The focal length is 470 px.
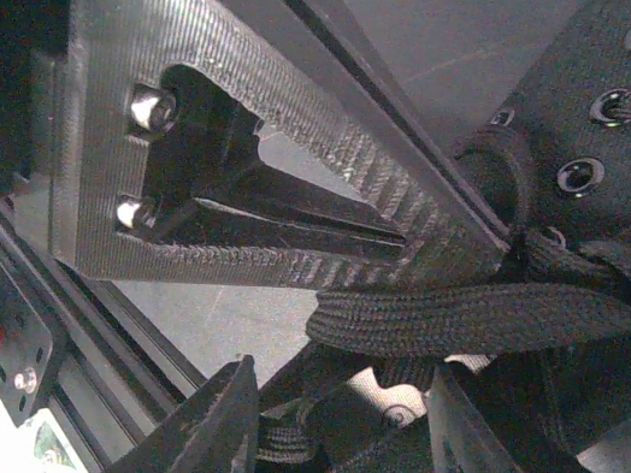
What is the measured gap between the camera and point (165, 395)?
24.3 cm

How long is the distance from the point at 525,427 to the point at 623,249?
0.034 m

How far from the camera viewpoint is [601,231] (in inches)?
3.33

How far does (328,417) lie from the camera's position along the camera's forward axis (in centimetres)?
11.6

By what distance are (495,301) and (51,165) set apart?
0.076 metres

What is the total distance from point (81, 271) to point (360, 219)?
0.184 feet

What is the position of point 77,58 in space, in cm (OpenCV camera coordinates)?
(-3.4, -2.6, 6.7)

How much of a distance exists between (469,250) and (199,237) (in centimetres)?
5.0

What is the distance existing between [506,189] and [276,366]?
0.131 metres

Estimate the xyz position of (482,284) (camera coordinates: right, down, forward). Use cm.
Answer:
(3.0, 0.9, 8.4)

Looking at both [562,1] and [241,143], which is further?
[562,1]

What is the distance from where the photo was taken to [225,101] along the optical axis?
3.68 inches

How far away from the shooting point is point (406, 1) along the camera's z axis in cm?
17.6

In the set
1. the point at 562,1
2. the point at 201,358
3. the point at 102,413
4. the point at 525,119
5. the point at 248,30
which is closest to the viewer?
the point at 248,30

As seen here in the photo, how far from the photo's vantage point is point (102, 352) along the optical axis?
0.892ft

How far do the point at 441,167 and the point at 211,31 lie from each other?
4.4 cm

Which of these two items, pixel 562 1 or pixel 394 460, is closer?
pixel 394 460

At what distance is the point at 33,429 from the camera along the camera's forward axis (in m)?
0.304

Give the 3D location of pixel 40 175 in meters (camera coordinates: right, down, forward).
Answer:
(-0.048, -0.011, 0.083)

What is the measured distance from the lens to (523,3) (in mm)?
150

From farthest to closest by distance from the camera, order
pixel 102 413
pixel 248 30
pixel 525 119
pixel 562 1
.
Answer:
1. pixel 102 413
2. pixel 562 1
3. pixel 525 119
4. pixel 248 30

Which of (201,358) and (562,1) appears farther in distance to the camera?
(201,358)

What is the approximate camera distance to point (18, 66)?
0.220 ft
